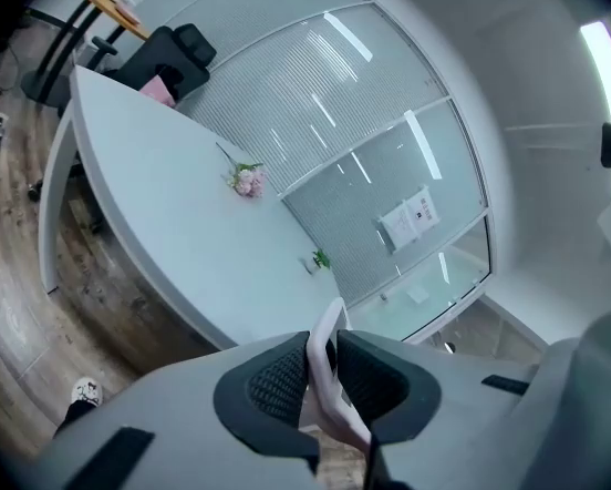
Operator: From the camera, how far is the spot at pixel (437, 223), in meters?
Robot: 1.216
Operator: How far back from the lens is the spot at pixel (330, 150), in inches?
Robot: 41.9
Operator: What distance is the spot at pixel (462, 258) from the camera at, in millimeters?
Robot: 1470
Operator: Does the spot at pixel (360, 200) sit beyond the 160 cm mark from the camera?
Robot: No
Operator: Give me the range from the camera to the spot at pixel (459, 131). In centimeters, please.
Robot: 96.5
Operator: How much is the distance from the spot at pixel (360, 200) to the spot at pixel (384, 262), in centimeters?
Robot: 58.0
